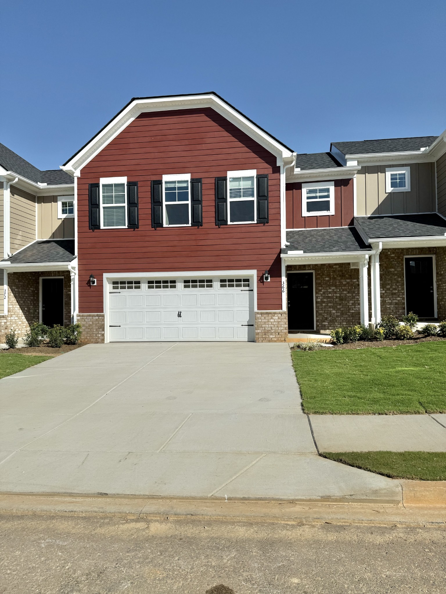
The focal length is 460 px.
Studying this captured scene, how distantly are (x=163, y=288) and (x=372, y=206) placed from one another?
28.7ft

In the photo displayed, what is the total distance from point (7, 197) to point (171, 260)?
7.04 m

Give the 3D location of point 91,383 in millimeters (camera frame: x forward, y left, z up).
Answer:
(10078, 2864, -1889)

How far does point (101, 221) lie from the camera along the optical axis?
16.6m

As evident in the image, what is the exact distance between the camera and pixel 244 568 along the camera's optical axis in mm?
3385

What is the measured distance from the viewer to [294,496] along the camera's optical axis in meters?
4.49

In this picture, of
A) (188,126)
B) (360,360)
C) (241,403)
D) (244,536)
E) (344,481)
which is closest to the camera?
(244,536)

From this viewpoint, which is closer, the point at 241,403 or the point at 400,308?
the point at 241,403

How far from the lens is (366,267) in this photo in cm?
1547

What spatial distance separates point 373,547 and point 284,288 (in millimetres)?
12394

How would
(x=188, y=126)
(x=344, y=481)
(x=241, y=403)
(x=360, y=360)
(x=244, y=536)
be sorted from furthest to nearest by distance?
(x=188, y=126), (x=360, y=360), (x=241, y=403), (x=344, y=481), (x=244, y=536)

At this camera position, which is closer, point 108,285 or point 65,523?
point 65,523

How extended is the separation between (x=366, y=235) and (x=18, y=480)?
13.4 m

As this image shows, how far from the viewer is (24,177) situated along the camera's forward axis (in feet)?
60.4

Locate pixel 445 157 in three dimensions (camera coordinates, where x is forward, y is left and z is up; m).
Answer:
(16.95, -8.15, 5.11)

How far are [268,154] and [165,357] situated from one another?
310 inches

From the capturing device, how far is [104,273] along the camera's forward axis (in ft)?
54.1

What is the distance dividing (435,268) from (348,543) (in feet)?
51.5

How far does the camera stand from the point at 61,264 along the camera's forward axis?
53.1 feet

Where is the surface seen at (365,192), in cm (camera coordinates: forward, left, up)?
(1806, -558, 408)

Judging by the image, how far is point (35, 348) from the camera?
50.4 ft

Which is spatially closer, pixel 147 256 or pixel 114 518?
pixel 114 518

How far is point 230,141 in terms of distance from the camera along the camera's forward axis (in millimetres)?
16031
